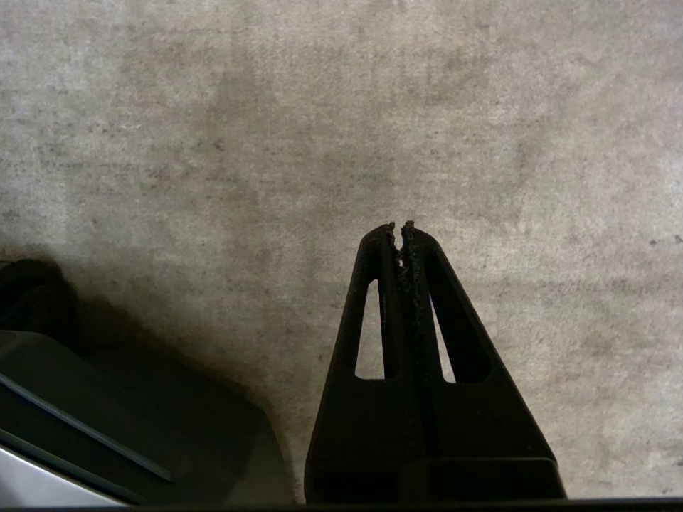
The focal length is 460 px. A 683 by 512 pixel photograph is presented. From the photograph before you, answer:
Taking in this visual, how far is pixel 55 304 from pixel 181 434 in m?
0.210

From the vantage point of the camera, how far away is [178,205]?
17.77 inches

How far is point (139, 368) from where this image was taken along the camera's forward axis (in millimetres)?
443

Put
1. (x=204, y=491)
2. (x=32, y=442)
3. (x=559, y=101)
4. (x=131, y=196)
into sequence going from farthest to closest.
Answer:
(x=131, y=196) > (x=559, y=101) > (x=204, y=491) > (x=32, y=442)

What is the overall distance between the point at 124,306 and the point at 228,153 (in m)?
0.197

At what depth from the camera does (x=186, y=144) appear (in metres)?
0.433

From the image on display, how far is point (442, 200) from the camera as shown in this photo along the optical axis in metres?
0.443

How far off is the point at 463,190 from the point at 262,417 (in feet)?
0.975

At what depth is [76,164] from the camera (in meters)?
0.440

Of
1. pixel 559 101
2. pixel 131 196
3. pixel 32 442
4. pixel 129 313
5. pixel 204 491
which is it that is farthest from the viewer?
pixel 129 313

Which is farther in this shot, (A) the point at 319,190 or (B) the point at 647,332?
(B) the point at 647,332

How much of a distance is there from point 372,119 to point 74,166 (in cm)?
28.1

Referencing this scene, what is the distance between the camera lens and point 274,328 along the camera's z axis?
0.493 m

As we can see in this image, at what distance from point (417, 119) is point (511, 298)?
0.673ft

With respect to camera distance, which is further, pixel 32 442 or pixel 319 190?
pixel 319 190

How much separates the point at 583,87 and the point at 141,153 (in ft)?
1.333

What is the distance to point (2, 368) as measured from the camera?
0.275 m

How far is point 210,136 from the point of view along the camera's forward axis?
0.430 meters

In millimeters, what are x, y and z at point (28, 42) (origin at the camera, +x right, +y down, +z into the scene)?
(-270, -184, 406)

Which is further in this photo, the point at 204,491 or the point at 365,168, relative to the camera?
the point at 365,168

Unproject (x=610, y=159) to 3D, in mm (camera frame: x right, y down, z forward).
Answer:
(252, -91, 428)

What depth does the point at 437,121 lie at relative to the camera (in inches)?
16.53

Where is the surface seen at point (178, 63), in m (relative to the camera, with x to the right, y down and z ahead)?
(-0.142, -0.168, 0.409)
